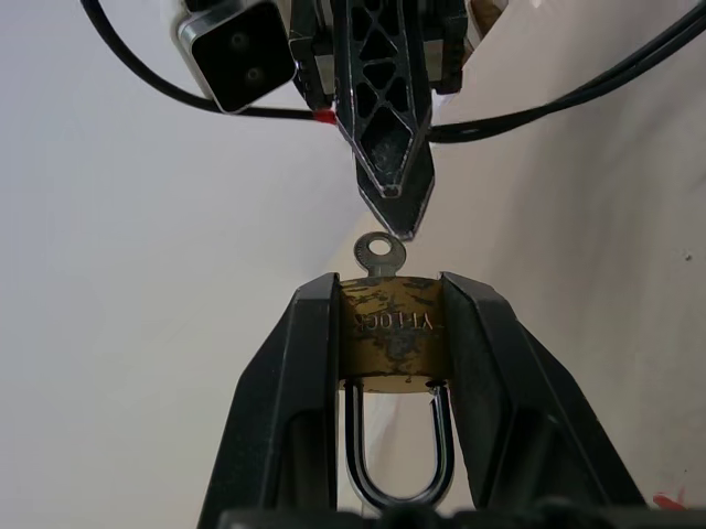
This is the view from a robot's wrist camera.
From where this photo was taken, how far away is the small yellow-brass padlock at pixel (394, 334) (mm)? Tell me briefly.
Measured from the camera, the small yellow-brass padlock at pixel (394, 334) is 88 mm away.

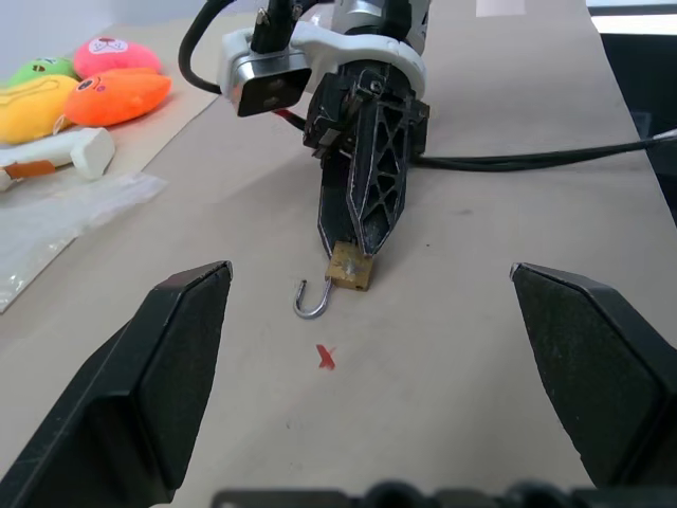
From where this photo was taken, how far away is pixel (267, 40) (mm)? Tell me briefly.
Measured from the camera, pixel (267, 40) is 199 mm away.

